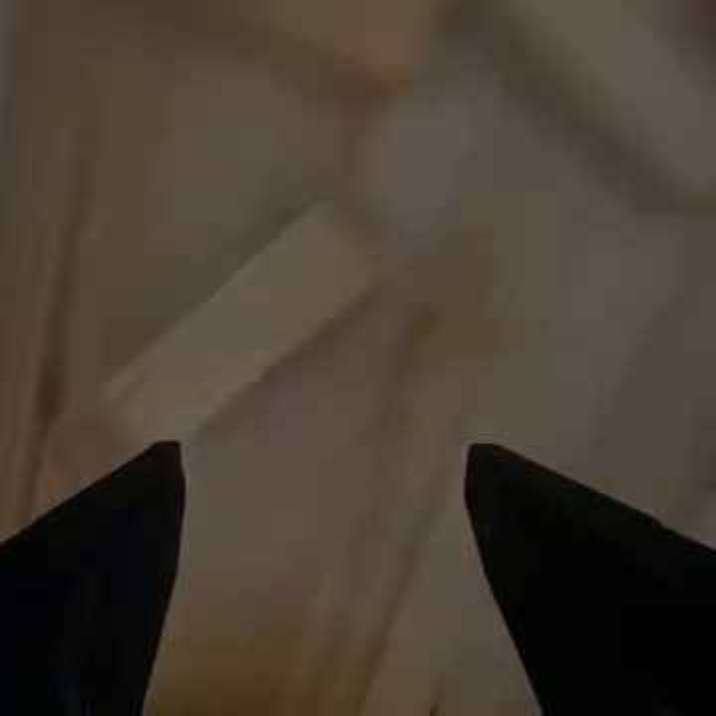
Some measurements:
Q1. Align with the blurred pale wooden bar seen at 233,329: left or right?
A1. From what I can see, left.

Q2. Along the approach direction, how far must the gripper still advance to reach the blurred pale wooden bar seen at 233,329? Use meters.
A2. 0.056 m in the pointing direction.

